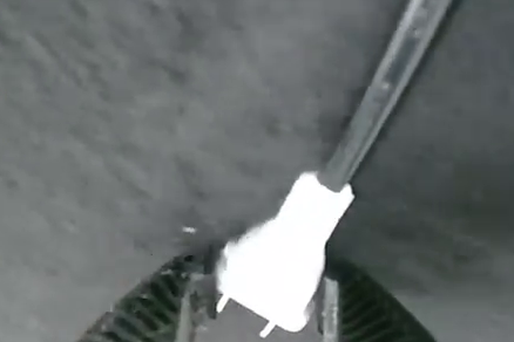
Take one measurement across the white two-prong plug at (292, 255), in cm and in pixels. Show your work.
Actual size ≈ 1.9 cm
Edges: (241, 236), (324, 268)
Size in pixels = √((324 - 241)² + (268 - 236)²) = 89 px
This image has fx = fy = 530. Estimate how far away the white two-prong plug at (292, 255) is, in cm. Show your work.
Depth = focal length · actual size / size in pixels = 530 · 1.9 / 89 = 11.3 cm
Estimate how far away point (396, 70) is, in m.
0.076
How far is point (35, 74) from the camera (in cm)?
9.6
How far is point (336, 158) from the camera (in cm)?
9.2
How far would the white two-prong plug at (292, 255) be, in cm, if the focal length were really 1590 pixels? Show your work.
Depth = focal length · actual size / size in pixels = 1590 · 1.9 / 89 = 33.9 cm
